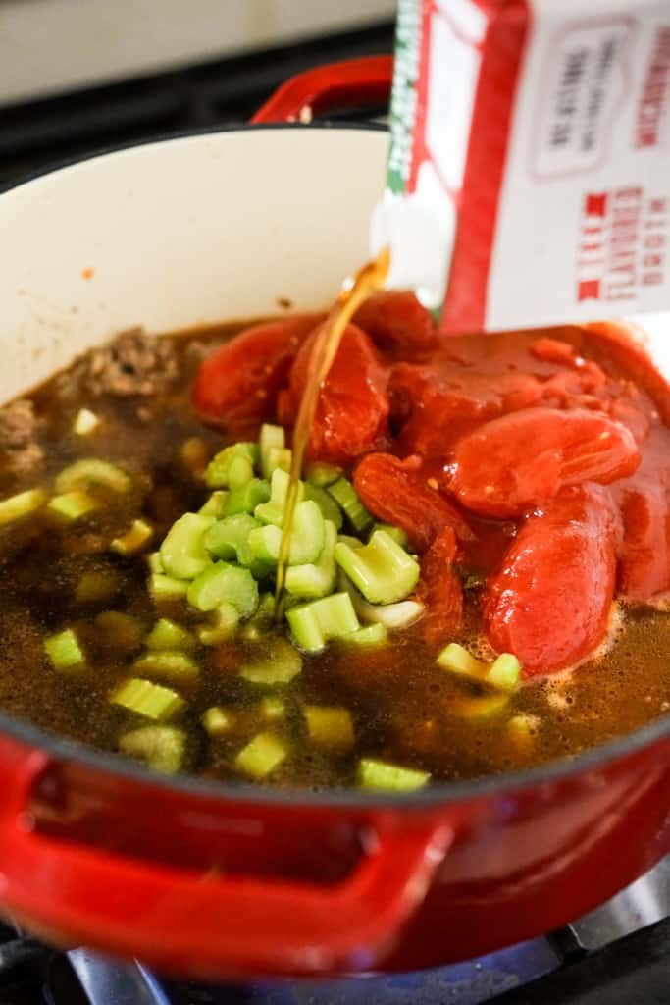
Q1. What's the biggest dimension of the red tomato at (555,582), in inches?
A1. Approx. 2.8 inches

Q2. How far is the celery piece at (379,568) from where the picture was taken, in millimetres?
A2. Approx. 639 millimetres

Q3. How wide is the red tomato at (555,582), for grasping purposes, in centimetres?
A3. Approx. 4.0 centimetres

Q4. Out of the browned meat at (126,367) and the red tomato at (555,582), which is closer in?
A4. The red tomato

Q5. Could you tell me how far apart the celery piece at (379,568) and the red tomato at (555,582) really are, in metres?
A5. Approx. 0.063 metres

